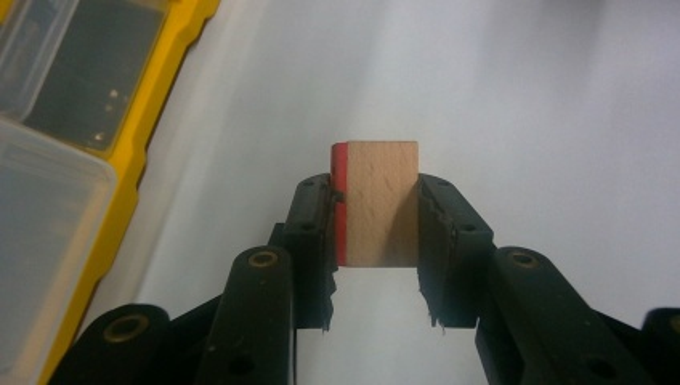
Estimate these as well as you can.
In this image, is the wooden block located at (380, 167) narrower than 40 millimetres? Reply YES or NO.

YES

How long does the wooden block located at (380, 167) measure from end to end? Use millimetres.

It's 31 millimetres long.

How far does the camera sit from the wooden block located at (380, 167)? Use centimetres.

It's 8.7 centimetres away.

